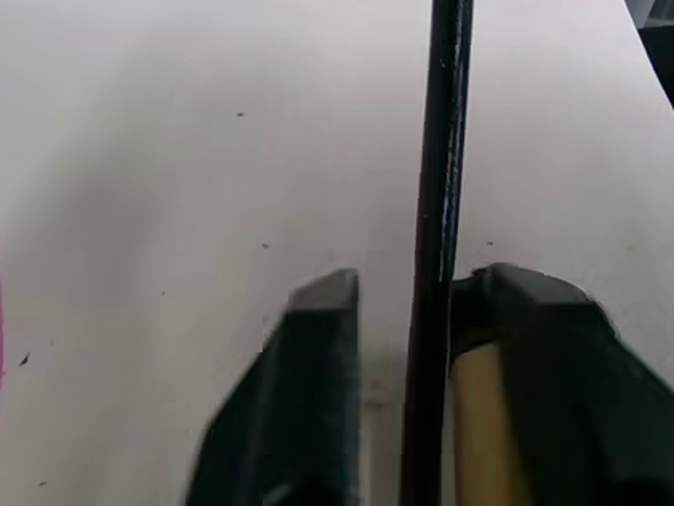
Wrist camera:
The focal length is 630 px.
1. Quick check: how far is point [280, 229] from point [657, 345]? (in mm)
123
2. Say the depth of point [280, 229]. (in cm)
21.3
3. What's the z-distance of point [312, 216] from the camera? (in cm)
21.8
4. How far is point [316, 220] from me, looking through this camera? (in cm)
21.8
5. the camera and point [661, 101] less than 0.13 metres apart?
No.
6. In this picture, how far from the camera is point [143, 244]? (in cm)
20.5
